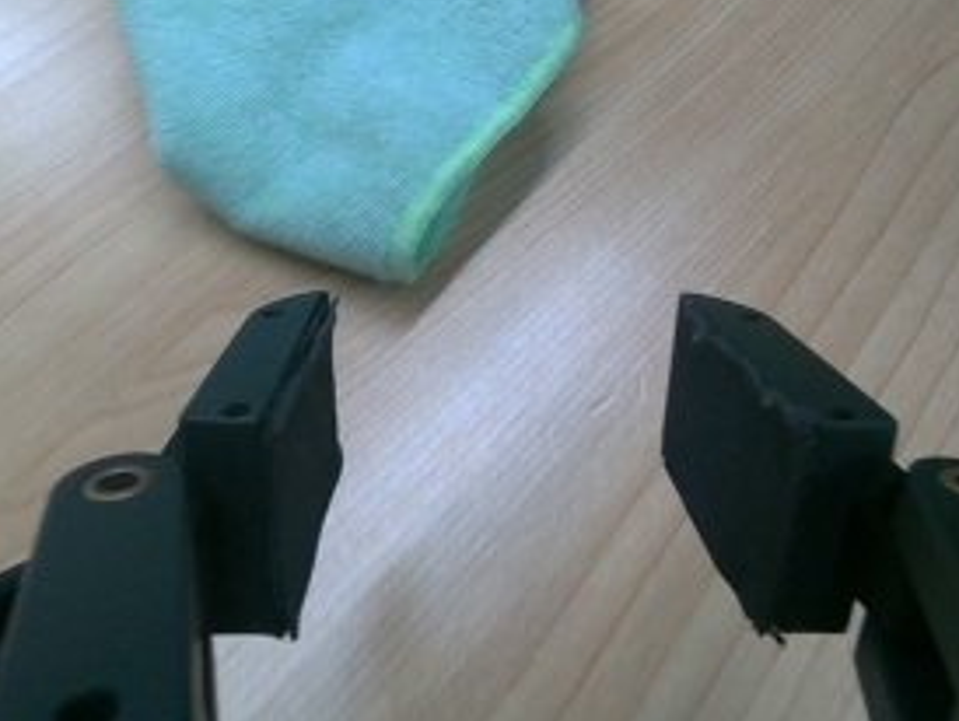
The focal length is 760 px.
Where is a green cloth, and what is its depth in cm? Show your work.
Location: (344, 64)
Opposite edges: (148, 112), (523, 112)
Size in pixels = 523 - 148 = 375 px
Real size ≈ 9.0 cm
Depth = focal length × real size / size in pixels = 760 × 9.0 / 375 = 18.2 cm
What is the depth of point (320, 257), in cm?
18.2
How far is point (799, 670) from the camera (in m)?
0.147
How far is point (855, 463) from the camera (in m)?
0.076
